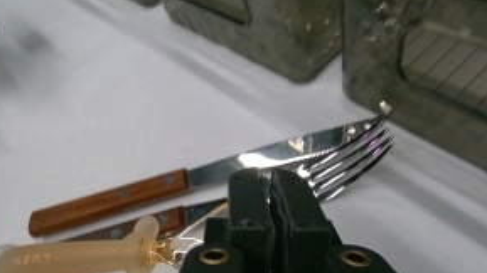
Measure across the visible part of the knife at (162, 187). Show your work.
Actual size ≈ 19.0 cm
Opposite edges: (29, 225), (365, 131)
Size in the image = √((365 - 29)² + (225 - 131)²) = 349 px
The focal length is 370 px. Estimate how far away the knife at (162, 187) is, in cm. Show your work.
Distance = focal length × actual size / size in the image = 370 × 19.0 / 349 = 20.1 cm
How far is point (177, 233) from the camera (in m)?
0.18
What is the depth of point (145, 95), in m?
0.26
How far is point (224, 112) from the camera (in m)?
0.22
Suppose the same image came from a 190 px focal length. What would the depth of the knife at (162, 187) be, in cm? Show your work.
Distance = focal length × actual size / size in the image = 190 × 19.0 / 349 = 10.3 cm
